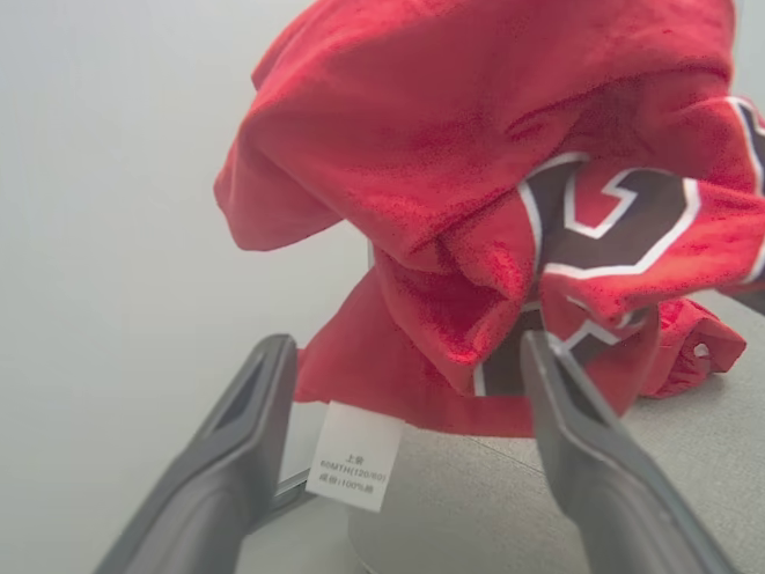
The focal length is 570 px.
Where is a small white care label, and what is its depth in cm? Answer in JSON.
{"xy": [355, 455], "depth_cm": 16.7}
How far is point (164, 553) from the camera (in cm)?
6.1
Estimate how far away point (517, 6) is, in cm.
11.7
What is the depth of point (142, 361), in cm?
67.9
